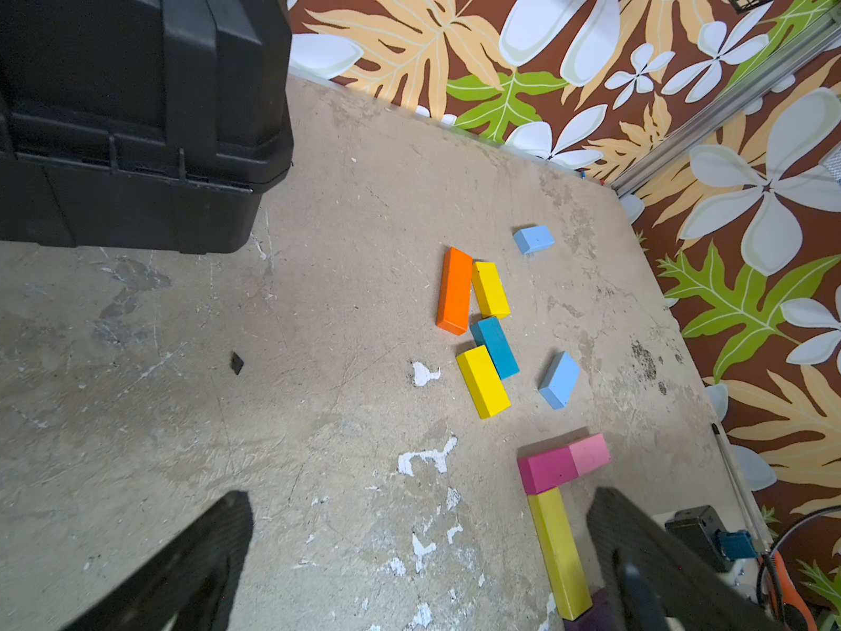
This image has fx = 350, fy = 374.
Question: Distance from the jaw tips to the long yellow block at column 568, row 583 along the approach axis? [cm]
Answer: 11

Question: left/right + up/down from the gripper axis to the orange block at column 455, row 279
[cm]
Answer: right 3, down 5

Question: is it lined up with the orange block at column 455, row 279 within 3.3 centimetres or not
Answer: nope

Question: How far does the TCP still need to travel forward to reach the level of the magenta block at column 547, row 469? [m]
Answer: 0.17

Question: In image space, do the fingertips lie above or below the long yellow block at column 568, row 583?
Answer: above

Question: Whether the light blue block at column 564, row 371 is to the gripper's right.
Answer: yep

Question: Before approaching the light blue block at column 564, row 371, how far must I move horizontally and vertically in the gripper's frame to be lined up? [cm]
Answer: right 16, down 15

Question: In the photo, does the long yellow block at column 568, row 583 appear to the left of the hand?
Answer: nope

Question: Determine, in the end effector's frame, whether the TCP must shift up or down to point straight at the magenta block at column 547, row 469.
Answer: down

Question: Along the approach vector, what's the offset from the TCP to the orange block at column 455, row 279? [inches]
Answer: 11

